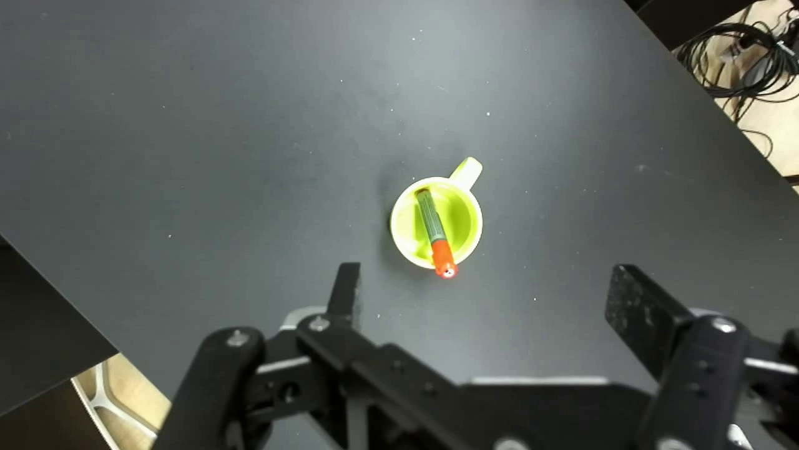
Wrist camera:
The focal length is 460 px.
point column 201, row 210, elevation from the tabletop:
0.0 centimeters
